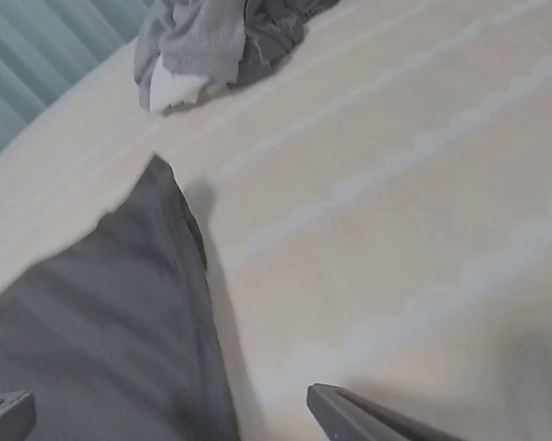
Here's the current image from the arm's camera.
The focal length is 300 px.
> Determine whether the spot at pixel (266, 19) is located at a distance greater than 760 mm from the camera.
(1) Yes
(2) No
(2)
> Tell me the distance between the spot at pixel (390, 261) and the spot at pixel (423, 255). (in mm)
15 mm.
> how far away is the spot at pixel (105, 68) from the camera in this shot
(1) 2365 mm
(2) 3879 mm
(3) 1442 mm
(4) 879 mm
(4)
> what's the real distance the spot at pixel (266, 19) to the spot at pixel (291, 218)
(1) 126 mm
(2) 177 mm
(3) 89 mm
(4) 250 mm
(4)
> Depth reading at the spot at pixel (423, 255)?
(1) 80 mm
(2) 141 mm
(3) 247 mm
(4) 432 mm
(2)
> hey which is further back, the spot at pixel (291, 218) or the spot at pixel (390, 261)
(1) the spot at pixel (291, 218)
(2) the spot at pixel (390, 261)
(1)
> If you stretched a string from the spot at pixel (105, 68) straight to the spot at pixel (336, 106), how long would it be?
(1) 3138 mm
(2) 995 mm
(3) 1767 mm
(2)
